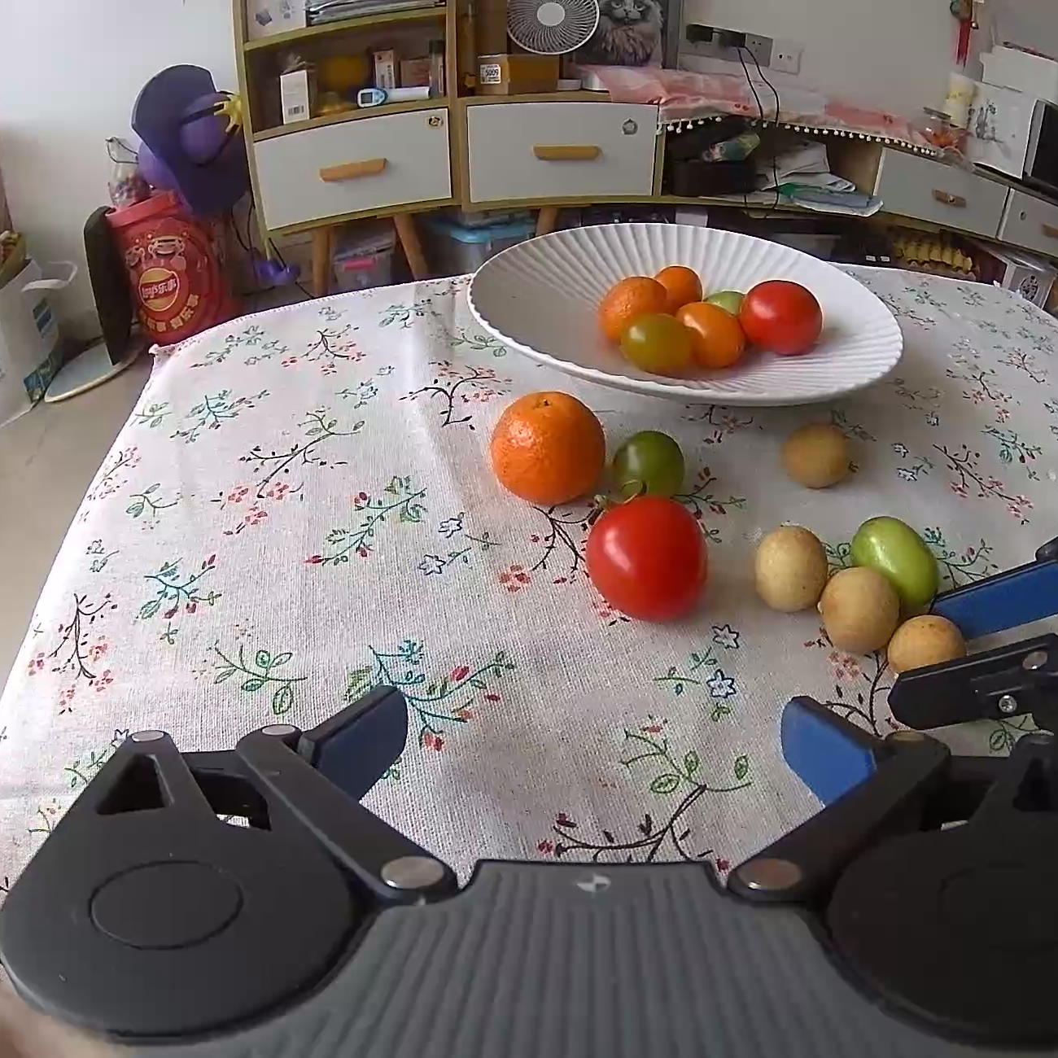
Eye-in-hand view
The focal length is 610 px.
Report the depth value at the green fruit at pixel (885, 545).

7.2 inches

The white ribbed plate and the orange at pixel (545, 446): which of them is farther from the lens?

the white ribbed plate

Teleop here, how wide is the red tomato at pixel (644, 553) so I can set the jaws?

1.4 inches

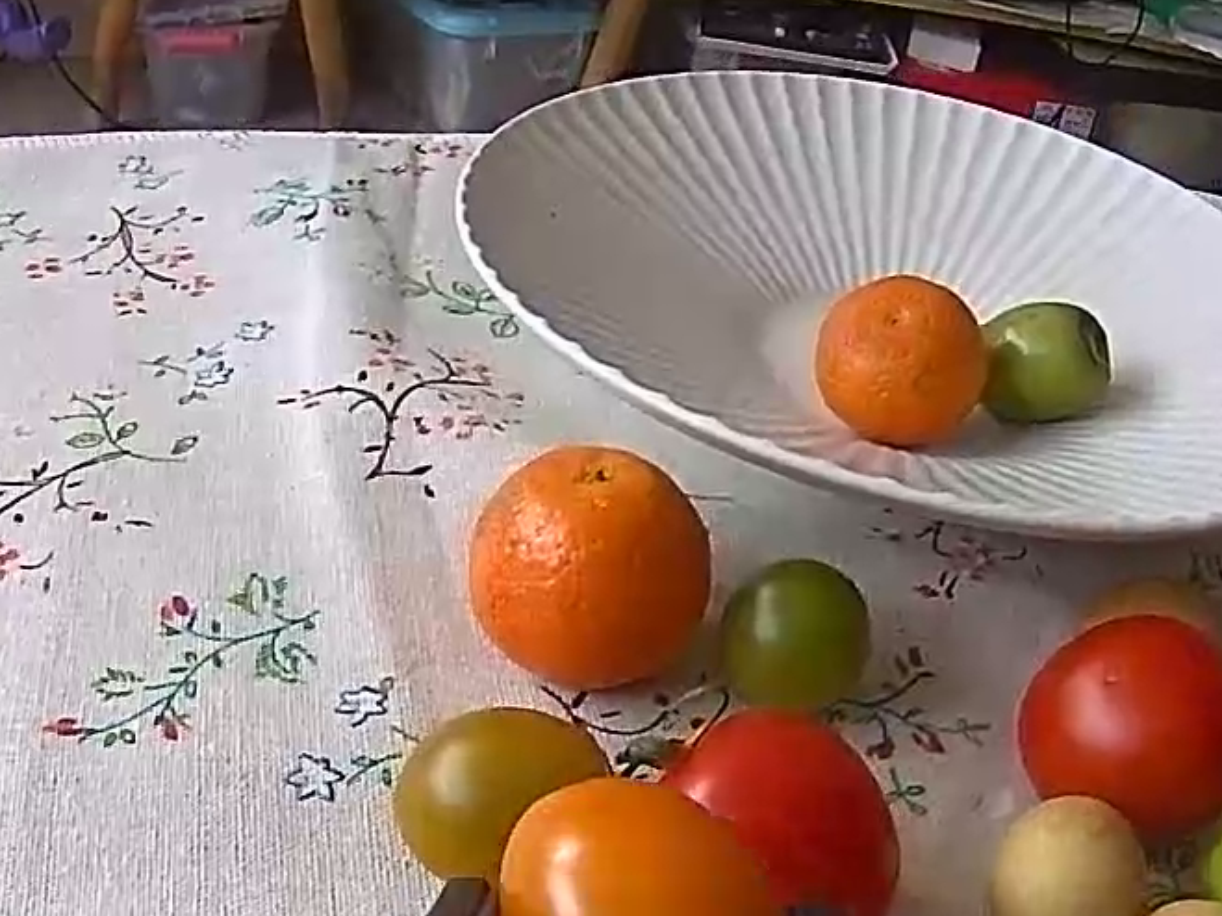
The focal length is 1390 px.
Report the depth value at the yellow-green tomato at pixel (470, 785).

7.5 inches

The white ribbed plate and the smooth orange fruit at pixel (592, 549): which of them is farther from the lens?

the white ribbed plate

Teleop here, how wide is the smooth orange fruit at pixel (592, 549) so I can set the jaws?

1.6 inches

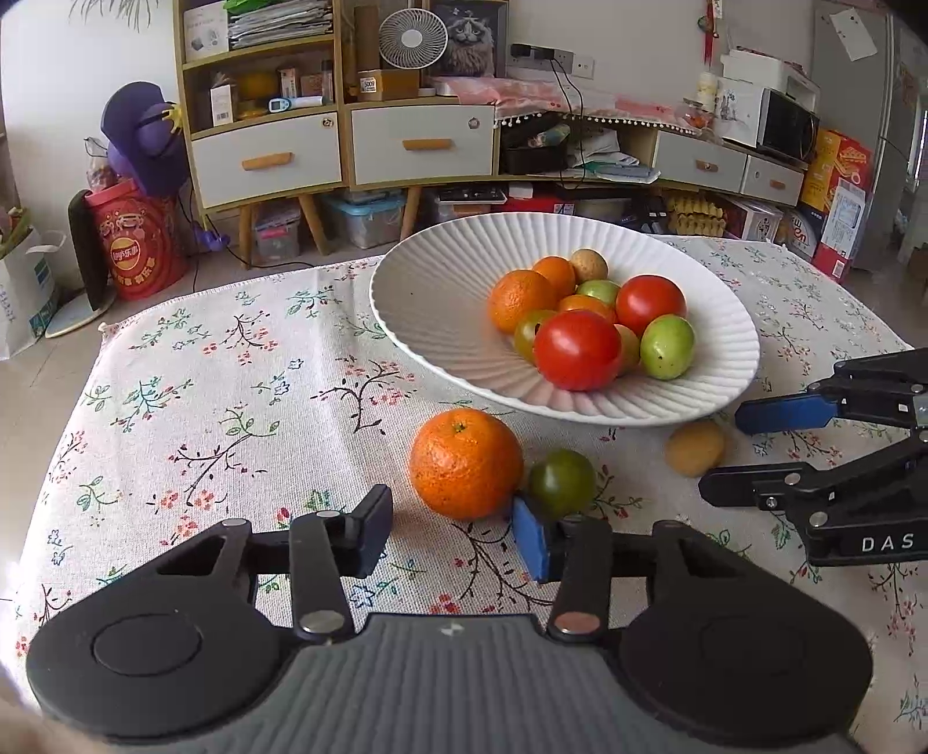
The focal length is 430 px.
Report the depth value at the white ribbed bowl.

9.1 inches

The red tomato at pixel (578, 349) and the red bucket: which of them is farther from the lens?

the red bucket

